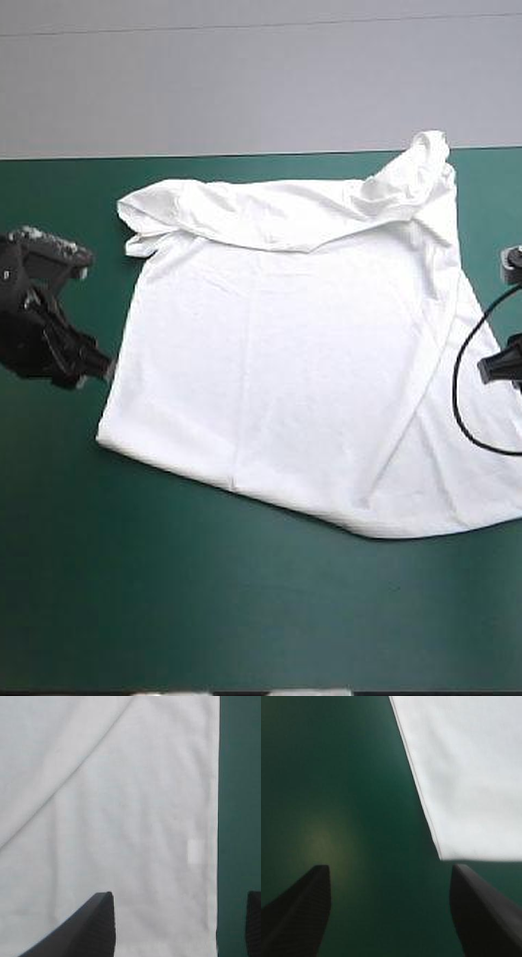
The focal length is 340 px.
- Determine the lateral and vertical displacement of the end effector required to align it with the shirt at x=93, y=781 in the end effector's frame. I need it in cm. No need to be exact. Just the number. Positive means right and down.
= [-7, -1]
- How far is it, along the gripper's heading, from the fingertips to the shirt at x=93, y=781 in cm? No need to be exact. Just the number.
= 16
